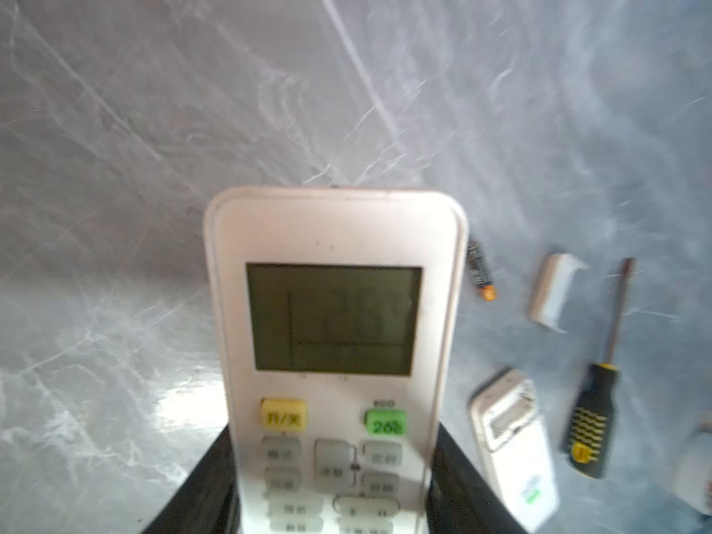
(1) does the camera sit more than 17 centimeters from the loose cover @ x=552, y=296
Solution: yes
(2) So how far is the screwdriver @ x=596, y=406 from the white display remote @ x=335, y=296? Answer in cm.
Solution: 33.6 centimeters
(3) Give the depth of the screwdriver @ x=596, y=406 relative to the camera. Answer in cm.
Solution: 29.2 centimeters
